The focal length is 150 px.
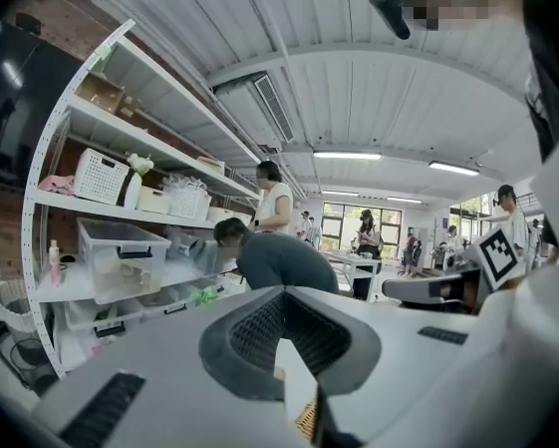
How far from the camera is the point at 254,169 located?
2094 mm

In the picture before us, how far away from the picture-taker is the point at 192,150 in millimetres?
1495

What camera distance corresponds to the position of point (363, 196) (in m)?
4.66

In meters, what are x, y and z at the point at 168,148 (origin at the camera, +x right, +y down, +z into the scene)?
(-0.679, -0.456, 0.734)

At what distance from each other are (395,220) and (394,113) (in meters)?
4.11

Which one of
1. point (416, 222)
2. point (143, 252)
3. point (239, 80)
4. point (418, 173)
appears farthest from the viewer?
point (416, 222)

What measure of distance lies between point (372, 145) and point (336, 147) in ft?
2.34

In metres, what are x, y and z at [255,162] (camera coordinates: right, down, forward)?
(-0.303, -0.780, 1.795)

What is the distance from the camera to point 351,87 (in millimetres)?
1357

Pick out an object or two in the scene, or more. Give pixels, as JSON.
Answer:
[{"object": "box", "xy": [305, 419]}]

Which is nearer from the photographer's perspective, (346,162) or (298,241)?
(298,241)

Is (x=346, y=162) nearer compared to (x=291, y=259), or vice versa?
(x=291, y=259)

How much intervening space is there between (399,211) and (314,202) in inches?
122.44

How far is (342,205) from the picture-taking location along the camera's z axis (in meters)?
4.78

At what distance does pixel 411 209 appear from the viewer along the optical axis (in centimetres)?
440.6

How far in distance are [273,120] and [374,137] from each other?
1.81 metres

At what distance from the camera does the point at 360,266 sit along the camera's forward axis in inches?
91.36

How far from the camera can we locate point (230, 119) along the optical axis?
1.82 meters
